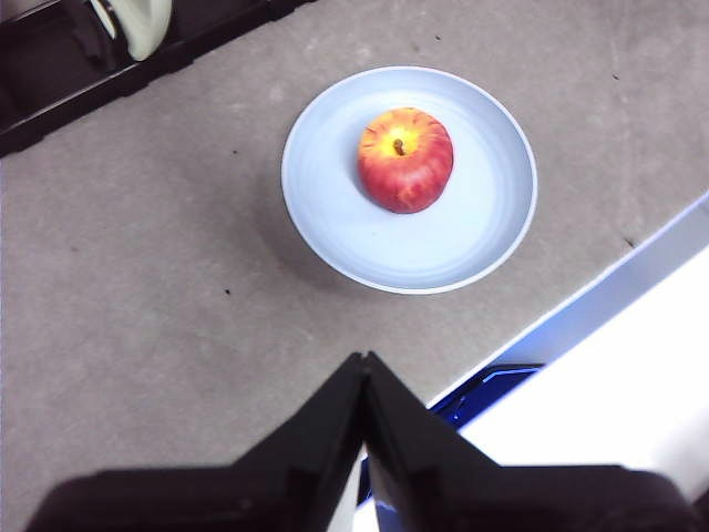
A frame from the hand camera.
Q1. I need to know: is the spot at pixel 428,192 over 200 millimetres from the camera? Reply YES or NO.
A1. YES

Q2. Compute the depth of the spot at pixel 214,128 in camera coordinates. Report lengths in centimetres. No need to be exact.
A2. 43 centimetres

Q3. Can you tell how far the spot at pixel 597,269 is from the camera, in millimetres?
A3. 398 millimetres

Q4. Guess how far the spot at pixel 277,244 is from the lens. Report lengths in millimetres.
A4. 398 millimetres

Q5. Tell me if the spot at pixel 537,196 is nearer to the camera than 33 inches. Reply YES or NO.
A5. YES

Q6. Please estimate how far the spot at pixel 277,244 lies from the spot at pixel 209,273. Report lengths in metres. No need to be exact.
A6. 0.06 metres

